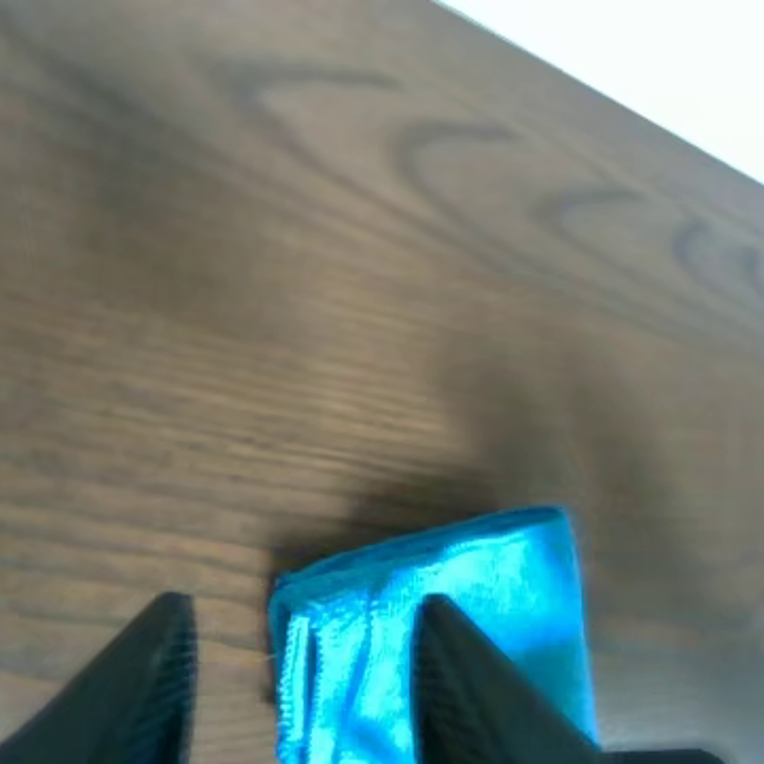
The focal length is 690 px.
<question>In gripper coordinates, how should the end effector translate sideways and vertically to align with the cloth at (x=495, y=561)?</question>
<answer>7.8cm right and 10.8cm down</answer>
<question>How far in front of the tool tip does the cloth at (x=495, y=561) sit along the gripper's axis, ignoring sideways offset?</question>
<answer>~14.0cm</answer>
